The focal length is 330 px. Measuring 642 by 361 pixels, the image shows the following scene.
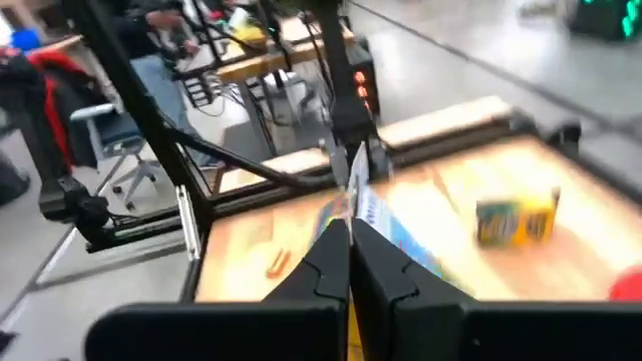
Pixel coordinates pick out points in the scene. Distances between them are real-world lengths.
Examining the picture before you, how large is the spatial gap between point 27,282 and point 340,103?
2.494m

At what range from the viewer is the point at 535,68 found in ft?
9.137

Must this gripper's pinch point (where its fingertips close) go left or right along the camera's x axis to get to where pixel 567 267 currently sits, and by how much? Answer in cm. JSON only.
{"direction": "right", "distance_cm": 32.9}

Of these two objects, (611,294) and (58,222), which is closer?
(611,294)

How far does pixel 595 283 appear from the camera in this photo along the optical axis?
1.370 feet

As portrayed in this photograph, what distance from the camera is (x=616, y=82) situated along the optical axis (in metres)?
2.349

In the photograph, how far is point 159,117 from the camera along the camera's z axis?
0.586 meters

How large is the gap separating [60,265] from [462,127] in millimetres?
2530

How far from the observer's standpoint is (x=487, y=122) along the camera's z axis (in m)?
0.737

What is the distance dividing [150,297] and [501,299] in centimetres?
176.7

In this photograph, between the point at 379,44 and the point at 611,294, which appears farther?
the point at 379,44

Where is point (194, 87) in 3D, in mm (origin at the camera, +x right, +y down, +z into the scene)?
(-738, -535, 1909)

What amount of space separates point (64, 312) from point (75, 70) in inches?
62.43

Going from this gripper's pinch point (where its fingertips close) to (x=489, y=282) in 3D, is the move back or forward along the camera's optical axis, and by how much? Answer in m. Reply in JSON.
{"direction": "forward", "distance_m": 0.346}

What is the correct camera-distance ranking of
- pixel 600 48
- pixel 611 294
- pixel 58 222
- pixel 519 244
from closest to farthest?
pixel 611 294 < pixel 519 244 < pixel 58 222 < pixel 600 48

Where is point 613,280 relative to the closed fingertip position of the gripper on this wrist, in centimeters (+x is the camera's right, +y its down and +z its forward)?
(36.7, 11.2, 30.6)

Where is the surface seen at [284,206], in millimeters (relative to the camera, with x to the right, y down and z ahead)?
(-76, 59, 705)

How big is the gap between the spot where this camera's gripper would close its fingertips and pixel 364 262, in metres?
0.030

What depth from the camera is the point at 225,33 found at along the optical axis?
2.055 m

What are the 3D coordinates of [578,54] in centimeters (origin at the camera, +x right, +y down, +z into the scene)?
(224.6, -107.8, 280.5)

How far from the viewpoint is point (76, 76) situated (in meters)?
2.219

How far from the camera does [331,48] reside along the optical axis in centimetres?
60.8

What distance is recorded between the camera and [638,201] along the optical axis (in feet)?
1.604

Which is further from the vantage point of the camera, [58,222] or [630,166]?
[630,166]

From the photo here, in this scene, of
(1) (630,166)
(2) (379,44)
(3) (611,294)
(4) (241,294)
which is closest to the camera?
(3) (611,294)

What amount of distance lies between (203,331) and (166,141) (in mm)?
644

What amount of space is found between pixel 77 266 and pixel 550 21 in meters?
4.836
